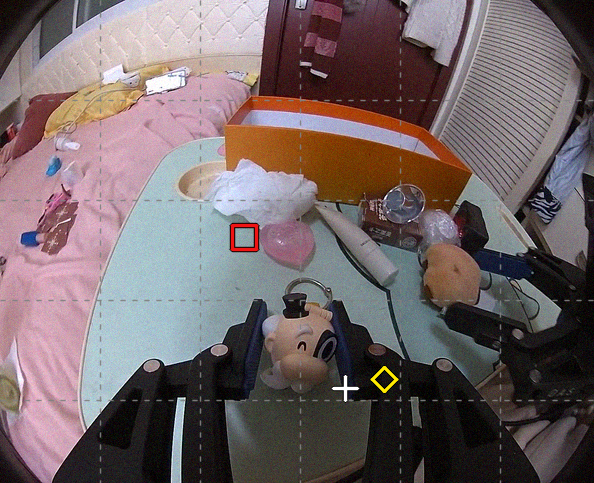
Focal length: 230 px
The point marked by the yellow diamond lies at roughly 61 millimeters from the camera.
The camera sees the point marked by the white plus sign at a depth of 73 millimeters.
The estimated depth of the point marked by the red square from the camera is 169 millimeters.
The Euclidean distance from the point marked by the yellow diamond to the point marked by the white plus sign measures 18 millimeters.
